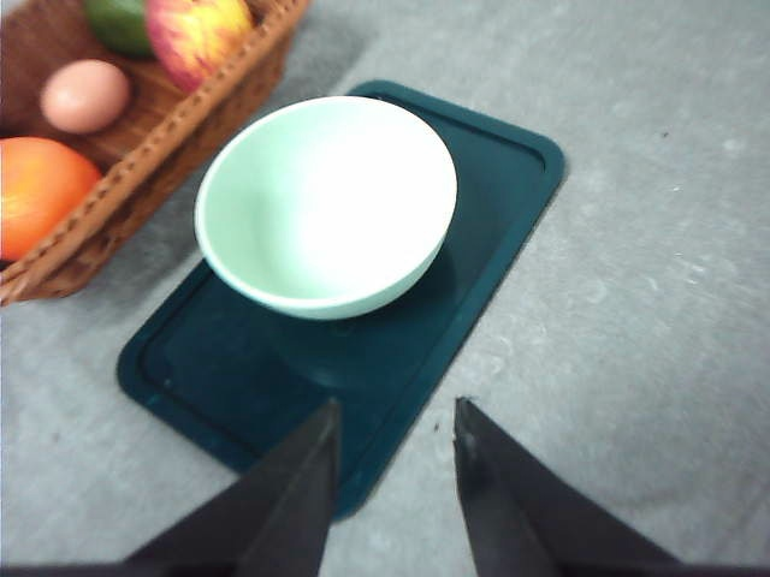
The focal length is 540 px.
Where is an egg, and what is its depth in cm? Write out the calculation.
Pixel: (84, 96)
Edges: (85, 60), (85, 132)
Span in pixels = 132 - 60 = 72 px
Real span ≈ 4.9 cm
Distance from the camera = focal length × real span / span in pixels = 540 × 4.9 / 72 = 36.8 cm
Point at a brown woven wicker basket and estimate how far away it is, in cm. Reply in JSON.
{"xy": [170, 131], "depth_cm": 31.4}
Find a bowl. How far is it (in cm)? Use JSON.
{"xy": [325, 207], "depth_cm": 33.3}
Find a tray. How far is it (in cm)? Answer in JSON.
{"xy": [234, 372], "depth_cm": 30.0}
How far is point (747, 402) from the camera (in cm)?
26.9
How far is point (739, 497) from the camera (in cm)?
24.9
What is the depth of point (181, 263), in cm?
34.3
